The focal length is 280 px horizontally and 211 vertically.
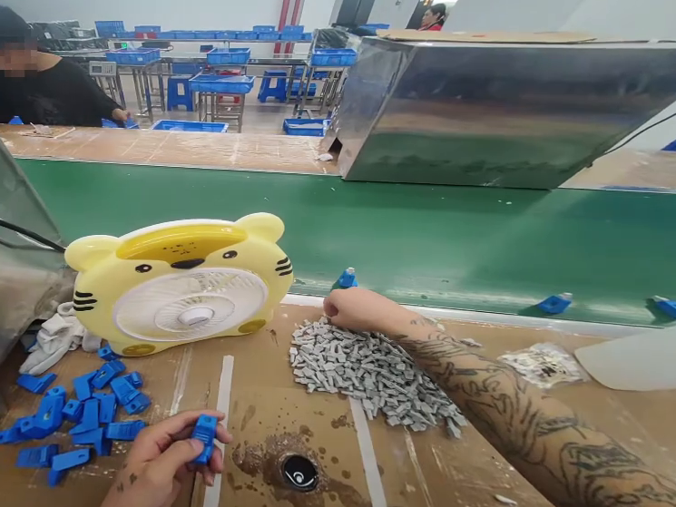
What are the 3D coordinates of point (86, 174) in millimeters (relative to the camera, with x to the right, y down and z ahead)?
(-859, -390, 772)

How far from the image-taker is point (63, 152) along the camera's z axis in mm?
710

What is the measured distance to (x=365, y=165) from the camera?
0.936 m

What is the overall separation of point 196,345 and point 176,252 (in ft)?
0.880

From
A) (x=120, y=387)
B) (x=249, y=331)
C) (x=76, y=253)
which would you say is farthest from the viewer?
(x=249, y=331)

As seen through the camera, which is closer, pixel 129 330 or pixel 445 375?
pixel 129 330

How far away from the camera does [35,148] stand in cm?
68.5

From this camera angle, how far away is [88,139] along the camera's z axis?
831 mm

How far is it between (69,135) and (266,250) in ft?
4.142

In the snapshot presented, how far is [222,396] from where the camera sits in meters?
0.359

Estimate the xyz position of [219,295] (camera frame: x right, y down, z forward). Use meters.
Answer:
(-0.124, 0.063, 0.301)

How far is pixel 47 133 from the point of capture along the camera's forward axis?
0.763 meters

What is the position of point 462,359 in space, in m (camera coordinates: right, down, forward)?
(0.111, 0.141, 0.371)

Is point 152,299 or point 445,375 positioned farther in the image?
point 445,375

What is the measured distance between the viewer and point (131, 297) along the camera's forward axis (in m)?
0.234

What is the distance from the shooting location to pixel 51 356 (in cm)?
27.3

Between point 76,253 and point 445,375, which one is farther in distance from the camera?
point 445,375

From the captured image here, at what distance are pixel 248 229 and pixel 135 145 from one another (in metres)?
1.000

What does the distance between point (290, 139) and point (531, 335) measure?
3.392 feet

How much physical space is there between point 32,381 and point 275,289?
1.204 feet

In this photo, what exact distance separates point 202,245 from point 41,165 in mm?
1097

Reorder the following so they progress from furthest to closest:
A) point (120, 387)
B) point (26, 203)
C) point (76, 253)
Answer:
point (120, 387) → point (26, 203) → point (76, 253)

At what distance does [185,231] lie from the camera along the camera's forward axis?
0.215m
